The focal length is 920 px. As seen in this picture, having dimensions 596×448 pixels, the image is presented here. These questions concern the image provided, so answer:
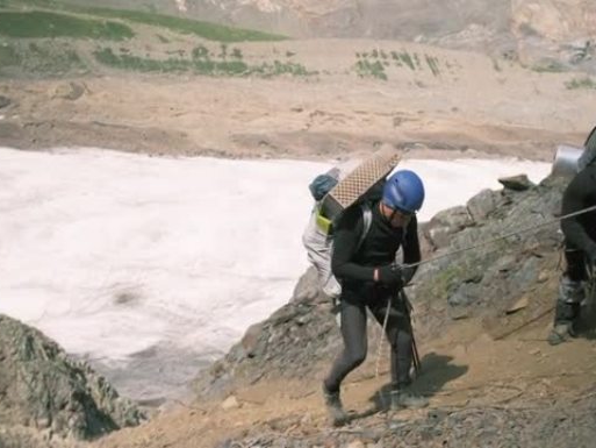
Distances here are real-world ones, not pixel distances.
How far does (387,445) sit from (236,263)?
51.9ft

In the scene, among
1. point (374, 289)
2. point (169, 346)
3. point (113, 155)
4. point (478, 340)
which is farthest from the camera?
point (113, 155)

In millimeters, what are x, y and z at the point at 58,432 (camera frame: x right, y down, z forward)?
(-2642, 2297, 10092)

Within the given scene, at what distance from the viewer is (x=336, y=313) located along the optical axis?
7326 millimetres

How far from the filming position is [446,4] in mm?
60123

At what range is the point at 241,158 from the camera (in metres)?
34.4

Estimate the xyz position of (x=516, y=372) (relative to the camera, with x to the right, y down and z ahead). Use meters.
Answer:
(1.82, 1.24, 7.73)

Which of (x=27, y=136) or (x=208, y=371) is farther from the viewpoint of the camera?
(x=27, y=136)

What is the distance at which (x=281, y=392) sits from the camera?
10046mm

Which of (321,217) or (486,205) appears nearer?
(321,217)

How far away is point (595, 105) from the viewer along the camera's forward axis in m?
49.0

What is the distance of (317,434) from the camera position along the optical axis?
7.07 meters

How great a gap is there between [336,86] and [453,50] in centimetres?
1151

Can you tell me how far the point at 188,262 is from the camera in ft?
72.6

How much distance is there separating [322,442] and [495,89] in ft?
144

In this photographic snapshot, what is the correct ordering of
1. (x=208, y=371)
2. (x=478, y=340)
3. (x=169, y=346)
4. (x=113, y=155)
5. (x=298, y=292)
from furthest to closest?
(x=113, y=155) → (x=169, y=346) → (x=298, y=292) → (x=208, y=371) → (x=478, y=340)

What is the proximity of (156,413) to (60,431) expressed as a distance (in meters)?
2.84

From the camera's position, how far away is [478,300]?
34.5 ft

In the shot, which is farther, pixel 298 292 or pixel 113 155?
pixel 113 155

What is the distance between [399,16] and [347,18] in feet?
10.8

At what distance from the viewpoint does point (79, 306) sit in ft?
63.5

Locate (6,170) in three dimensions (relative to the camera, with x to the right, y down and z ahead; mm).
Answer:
(-9016, -1653, 28209)

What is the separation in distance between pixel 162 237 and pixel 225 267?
2.31 metres
